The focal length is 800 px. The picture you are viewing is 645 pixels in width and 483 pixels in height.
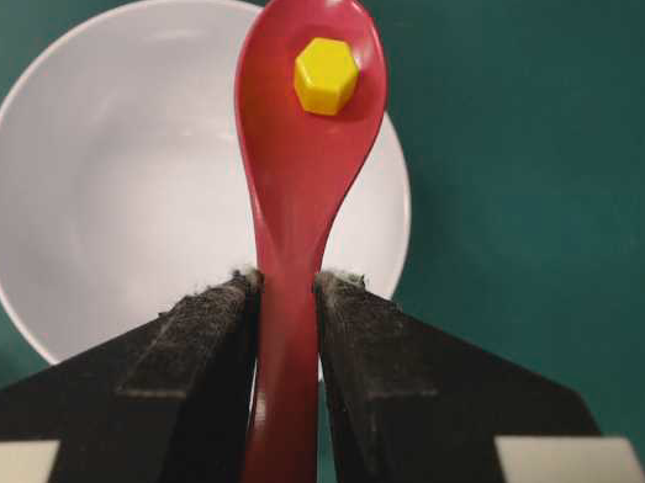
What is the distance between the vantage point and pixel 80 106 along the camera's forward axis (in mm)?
308

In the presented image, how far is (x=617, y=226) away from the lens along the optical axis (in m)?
0.394

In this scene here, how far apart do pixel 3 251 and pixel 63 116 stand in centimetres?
5.9

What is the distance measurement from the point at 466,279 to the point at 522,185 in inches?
2.15

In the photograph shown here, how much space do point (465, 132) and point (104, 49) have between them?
17.5cm

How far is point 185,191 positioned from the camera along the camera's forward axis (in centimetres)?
34.2

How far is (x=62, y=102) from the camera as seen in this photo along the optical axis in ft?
0.984

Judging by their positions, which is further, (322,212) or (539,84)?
(539,84)

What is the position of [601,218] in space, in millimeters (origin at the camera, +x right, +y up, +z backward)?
(135, 11, -393)

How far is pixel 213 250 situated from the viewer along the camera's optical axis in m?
0.340

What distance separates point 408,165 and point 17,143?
17.7 cm

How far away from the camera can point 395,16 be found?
0.391 meters

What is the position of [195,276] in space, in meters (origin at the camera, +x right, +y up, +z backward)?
(-0.054, -0.015, -0.337)

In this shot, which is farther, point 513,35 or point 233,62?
point 513,35

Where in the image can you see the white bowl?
[121, 194]

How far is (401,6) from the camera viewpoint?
1.289 ft

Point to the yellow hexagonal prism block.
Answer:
[326, 75]

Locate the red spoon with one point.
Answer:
(302, 157)

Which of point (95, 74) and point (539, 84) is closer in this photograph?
point (95, 74)

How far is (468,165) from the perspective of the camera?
0.386 meters
